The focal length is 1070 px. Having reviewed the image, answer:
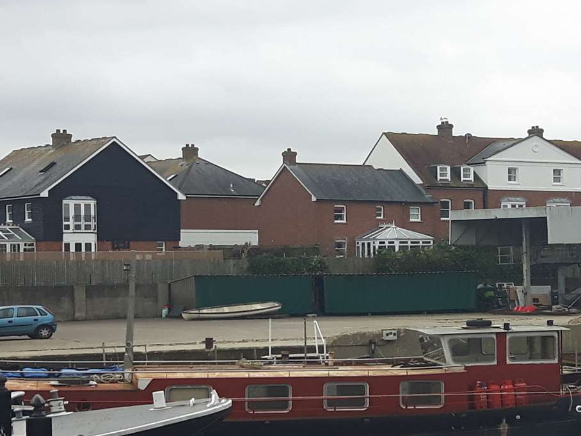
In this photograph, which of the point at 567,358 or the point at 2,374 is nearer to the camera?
the point at 2,374

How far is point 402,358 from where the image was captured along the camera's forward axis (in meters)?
23.8

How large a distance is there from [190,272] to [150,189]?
10.5 m

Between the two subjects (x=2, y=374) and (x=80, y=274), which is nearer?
(x=2, y=374)

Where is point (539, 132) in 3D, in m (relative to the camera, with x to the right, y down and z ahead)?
(14.98, -5.15, 64.00)

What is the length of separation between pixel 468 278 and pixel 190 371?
27262 mm

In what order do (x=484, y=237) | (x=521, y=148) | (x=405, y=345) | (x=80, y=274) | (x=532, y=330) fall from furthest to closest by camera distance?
1. (x=521, y=148)
2. (x=484, y=237)
3. (x=80, y=274)
4. (x=405, y=345)
5. (x=532, y=330)

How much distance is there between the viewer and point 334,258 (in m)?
49.2

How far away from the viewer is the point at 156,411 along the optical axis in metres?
18.5

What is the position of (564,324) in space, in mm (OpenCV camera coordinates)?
(9272, 3602, 35983)

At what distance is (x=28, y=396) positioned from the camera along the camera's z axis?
1985 centimetres

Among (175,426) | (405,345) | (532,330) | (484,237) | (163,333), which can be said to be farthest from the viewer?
(484,237)

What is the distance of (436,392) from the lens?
2210cm

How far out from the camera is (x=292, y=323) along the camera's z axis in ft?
130

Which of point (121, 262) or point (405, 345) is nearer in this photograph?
point (405, 345)

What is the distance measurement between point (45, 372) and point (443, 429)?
8.16 meters

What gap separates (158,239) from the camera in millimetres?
56064

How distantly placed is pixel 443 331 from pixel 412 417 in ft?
6.64

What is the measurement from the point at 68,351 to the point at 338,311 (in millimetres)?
17749

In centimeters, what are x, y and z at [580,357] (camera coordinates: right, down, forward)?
(863, 416, 3163)

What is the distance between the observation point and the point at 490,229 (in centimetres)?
5175

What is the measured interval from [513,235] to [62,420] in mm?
36601

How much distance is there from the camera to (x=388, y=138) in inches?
2527
